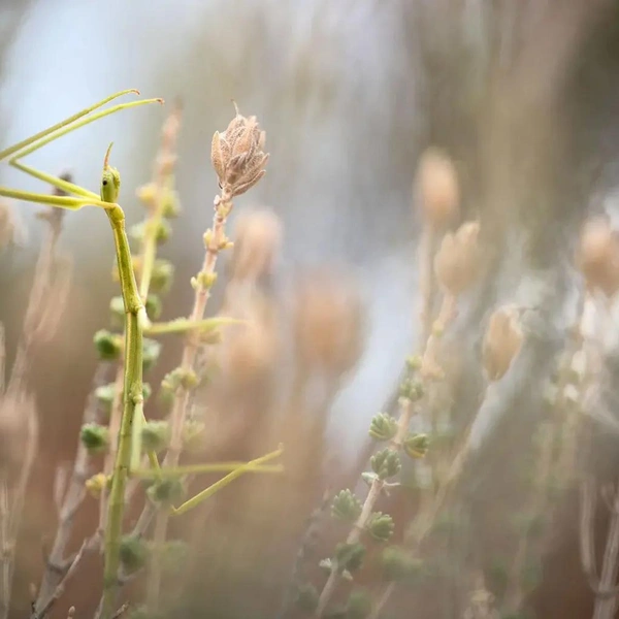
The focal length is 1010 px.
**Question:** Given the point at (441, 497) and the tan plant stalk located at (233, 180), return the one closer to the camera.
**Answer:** tan plant stalk located at (233, 180)

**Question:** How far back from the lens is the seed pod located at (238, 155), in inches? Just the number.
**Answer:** 5.4

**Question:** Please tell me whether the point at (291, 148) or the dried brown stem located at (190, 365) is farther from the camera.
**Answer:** point at (291, 148)

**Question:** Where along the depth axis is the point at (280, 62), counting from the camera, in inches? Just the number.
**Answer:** 7.3

